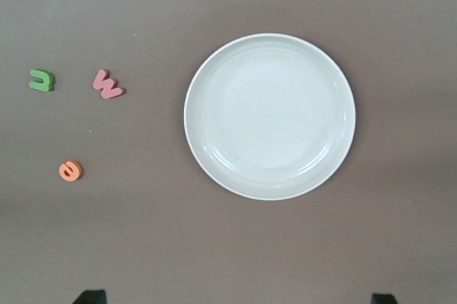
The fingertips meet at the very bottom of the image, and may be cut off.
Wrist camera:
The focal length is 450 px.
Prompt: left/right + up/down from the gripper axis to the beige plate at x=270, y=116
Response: You'd move 1 centimeter right and 5 centimeters up.

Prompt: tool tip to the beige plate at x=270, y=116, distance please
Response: Distance is 38 centimeters.

